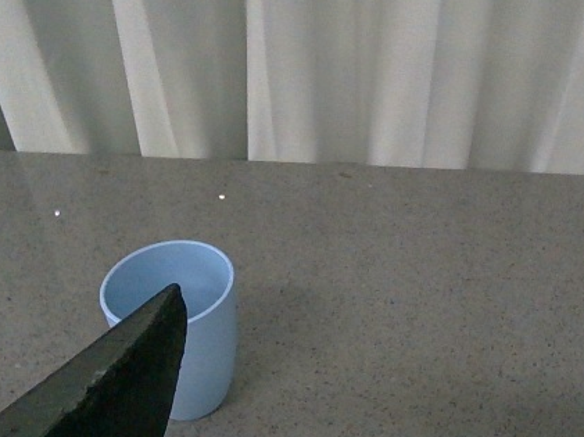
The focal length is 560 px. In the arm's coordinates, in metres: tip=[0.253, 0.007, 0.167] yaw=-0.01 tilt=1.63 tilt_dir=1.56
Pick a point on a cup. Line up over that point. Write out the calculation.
Cup: pixel (199, 267)
Where the gripper would land: below the image
Error right in the image ≈ -0.112 m
Error up in the image ≈ 0.227 m
Image right, in the arm's axes = (cos(yaw), sin(yaw)) = (cos(-0.01), sin(-0.01)) = (1.000, -0.010)
Image up, in the arm's axes = (-sin(yaw), cos(yaw)) = (0.010, 1.000)
Move = error right × image right + error up × image up = -0.112 × (1.000, -0.010) + 0.227 × (0.010, 1.000) = (-0.110, 0.228) m
Target = tip + move = (0.253, 0.007) + (-0.110, 0.228) = (0.143, 0.235) m
Length of the move = √((-0.110)² + 0.228²) = 0.253 m
Lined up before the move (within 0.02 m)? 0.253 ≥ 0.02, so no
